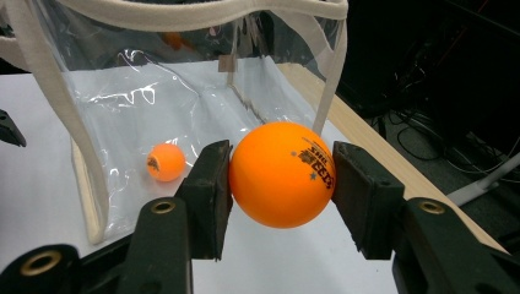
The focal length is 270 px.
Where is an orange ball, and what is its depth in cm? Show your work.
Location: (167, 159)
Edges: (147, 162), (184, 162)
Size in the image = 184 - 147 = 37 px
Physical size ≈ 3.7 cm
Depth = focal length · physical size / size in the image = 270 · 3.7 / 37 = 27.0 cm
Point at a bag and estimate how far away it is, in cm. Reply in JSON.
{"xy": [168, 71], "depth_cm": 39.9}
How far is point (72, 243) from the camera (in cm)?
22.8
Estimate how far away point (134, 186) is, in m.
0.278
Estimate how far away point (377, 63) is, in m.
1.409
